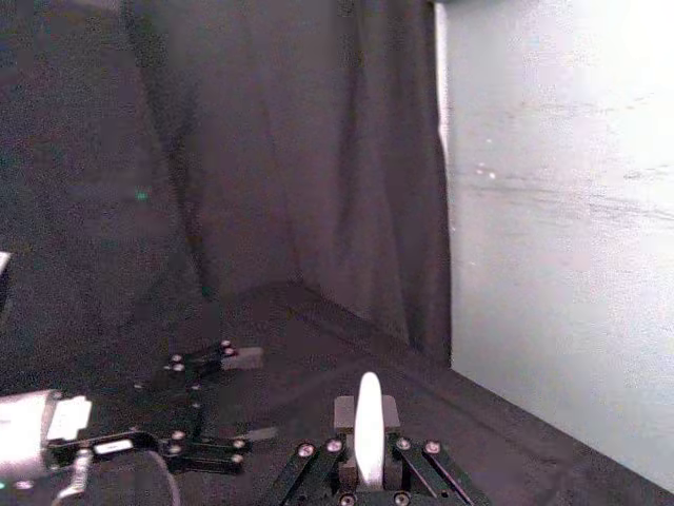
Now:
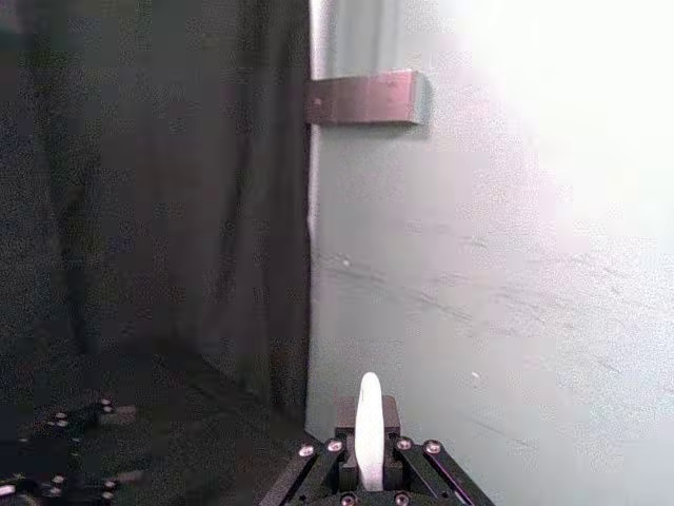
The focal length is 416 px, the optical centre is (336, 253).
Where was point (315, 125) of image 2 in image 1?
[439, 5]
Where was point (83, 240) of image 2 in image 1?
[194, 179]
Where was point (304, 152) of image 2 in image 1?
[426, 42]
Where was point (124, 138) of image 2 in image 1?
[219, 57]
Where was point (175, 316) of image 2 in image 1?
[296, 258]
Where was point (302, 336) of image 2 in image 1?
[440, 272]
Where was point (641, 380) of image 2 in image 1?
out of view
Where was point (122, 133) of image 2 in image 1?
[216, 51]
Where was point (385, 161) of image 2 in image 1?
[542, 23]
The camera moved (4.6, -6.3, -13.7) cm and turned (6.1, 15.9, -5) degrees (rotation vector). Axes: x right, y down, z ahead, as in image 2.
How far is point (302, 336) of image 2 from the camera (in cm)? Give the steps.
Match in image 1: (440, 272)
Lens distortion: small
Without the rotation = (440, 272) rotated by (-6.1, -15.9, 5) degrees = (319, 320)
Parallax in x = 319 - 302 = 17 px
Pixels from centre = 319 - 336 = -17 px
Depth = (focal length × move right - pixels from centre × move ahead) / parallax = (416 × 4.6 - (-17) × (-13.7)) / 17 = (1913.6 - 232.9) / 17 = 1680.7 / 17 = 98.9 cm
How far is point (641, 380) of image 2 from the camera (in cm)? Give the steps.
Match in image 1: out of view, so can't triangulate
Depth by eye ≈ 59.3 cm
